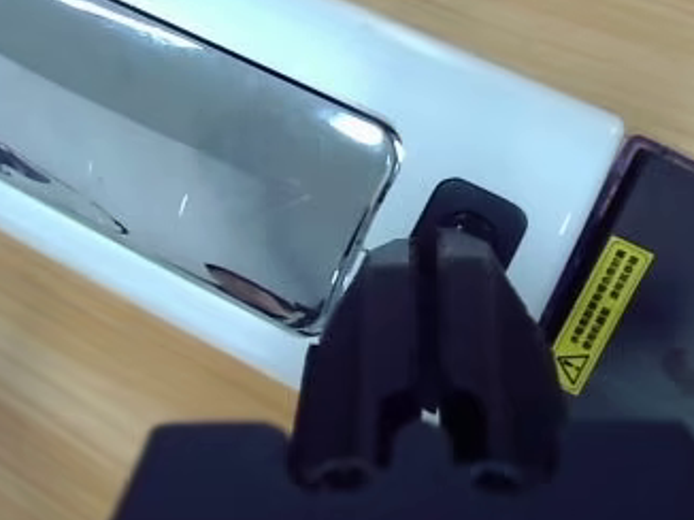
Estimate the camera's range to point (x=111, y=476). 0.431 meters
From where this photo was taken, how far away is point (x=350, y=152)? 0.136 meters
What's the z-distance of point (x=77, y=22) from the camera? 0.153 meters
Tell me which of point (x=245, y=231) and point (x=635, y=376) is more distant from the lens. point (x=635, y=376)
What is the distance between point (x=250, y=222) and point (x=111, y=476), measured point to point? 0.351 meters
distance from camera to point (x=250, y=222)? 0.142 meters
